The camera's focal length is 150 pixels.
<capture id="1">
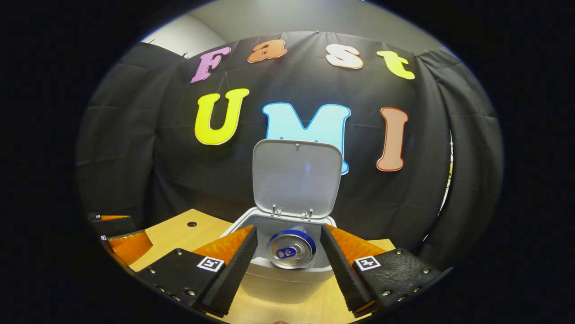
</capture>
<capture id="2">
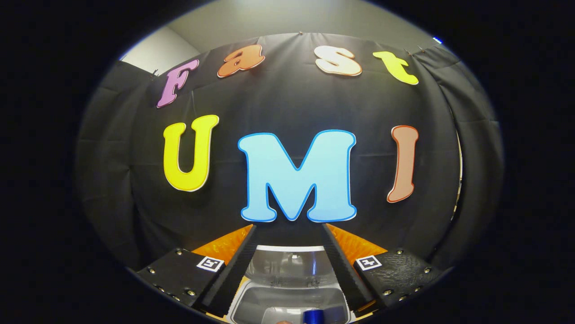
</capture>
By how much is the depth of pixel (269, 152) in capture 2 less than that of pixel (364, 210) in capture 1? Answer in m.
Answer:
0.147 metres
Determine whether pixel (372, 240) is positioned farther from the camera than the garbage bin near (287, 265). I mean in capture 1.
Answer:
yes
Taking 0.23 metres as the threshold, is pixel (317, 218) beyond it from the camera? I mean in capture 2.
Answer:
yes
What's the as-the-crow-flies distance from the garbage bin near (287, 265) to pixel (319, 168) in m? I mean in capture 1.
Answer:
about 0.201 metres
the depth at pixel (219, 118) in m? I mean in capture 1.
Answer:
about 0.551 metres
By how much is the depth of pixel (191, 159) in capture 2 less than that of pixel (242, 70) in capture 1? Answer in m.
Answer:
0.113 metres
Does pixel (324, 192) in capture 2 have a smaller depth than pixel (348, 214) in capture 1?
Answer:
yes
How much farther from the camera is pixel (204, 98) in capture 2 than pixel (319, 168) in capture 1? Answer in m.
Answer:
0.138 metres
